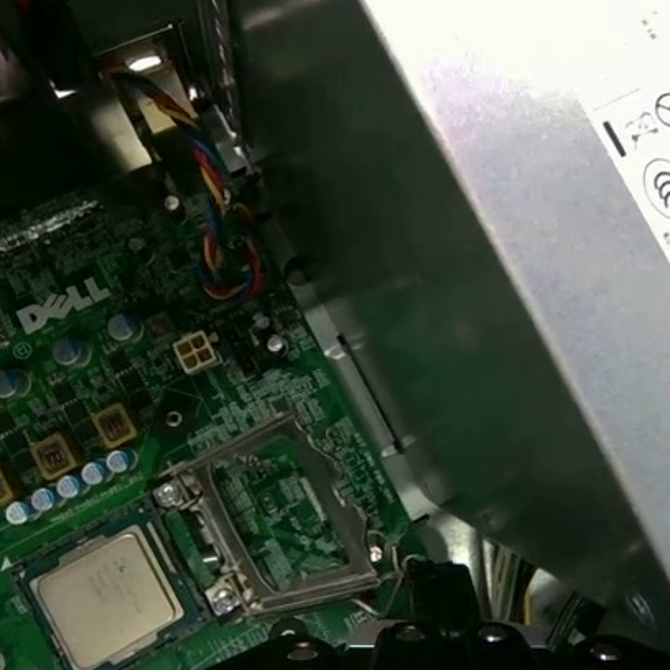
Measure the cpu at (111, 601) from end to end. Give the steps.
Physical size ≈ 3.4 cm
Opposite edges: (84, 545), (137, 652)
Size in pixels = sqrt((137 - 84)^2 + (652 - 545)^2) = 119 px
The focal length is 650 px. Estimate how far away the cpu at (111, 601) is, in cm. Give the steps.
Depth = focal length * physical size / size in pixels = 650 * 3.4 / 119 = 18.6 cm
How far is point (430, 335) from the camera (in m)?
0.117
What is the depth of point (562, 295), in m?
0.074
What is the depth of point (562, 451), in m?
0.084
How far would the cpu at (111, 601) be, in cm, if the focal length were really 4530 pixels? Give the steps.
Depth = focal length * physical size / size in pixels = 4530 * 3.4 / 119 = 129.4 cm
